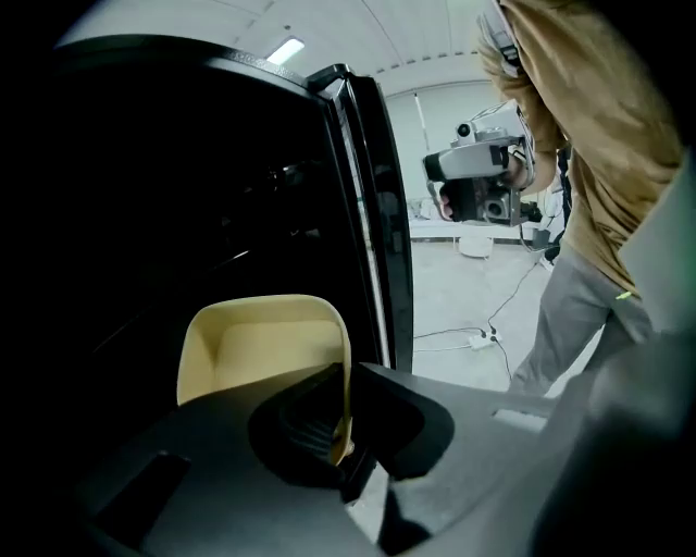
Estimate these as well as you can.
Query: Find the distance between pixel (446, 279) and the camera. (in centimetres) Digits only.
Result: 139
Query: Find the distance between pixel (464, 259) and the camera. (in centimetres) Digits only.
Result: 156
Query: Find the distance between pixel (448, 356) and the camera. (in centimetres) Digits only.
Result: 78
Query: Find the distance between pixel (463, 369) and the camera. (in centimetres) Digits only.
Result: 69
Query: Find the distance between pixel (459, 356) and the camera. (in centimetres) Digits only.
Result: 76
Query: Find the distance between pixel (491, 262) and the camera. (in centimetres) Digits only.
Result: 139
